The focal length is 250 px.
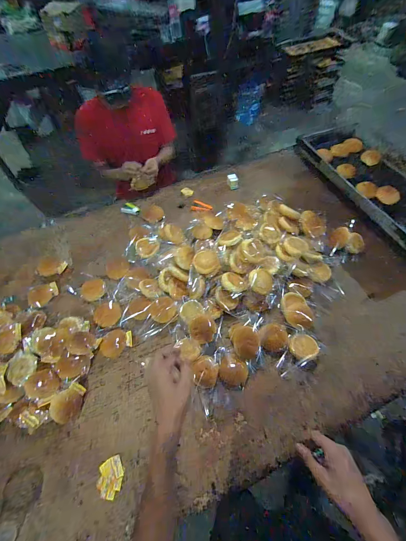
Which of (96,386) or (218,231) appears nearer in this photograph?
(96,386)

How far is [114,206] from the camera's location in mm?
1192

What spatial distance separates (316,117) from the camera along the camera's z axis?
1.334m

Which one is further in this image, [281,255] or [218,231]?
[218,231]

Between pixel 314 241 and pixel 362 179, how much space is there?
642mm

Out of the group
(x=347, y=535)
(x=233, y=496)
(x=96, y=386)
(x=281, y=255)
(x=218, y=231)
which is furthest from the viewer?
(x=218, y=231)

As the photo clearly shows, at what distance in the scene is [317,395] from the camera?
79.0 cm

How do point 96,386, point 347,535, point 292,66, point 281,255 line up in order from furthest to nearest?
point 292,66
point 281,255
point 96,386
point 347,535

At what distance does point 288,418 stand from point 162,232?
0.788 metres

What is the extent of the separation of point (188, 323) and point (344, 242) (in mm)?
693

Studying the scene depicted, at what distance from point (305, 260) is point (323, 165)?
743mm

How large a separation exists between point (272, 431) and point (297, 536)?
0.712ft

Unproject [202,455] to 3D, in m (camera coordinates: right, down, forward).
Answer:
(-0.002, 0.518, 0.714)

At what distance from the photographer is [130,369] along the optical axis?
2.824ft

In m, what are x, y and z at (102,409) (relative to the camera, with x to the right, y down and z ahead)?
(-0.315, 0.437, 0.802)

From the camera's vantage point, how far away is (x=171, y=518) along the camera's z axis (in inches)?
24.48

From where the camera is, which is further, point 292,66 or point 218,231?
point 292,66

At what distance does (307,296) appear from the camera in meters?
0.953

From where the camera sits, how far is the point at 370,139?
1.264 m

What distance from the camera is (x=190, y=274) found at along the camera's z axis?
91.9 cm

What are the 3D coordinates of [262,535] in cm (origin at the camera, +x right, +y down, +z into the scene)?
(14.4, 64.2, 61.8)

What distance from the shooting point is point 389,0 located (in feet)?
3.707

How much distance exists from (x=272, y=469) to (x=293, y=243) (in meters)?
0.700
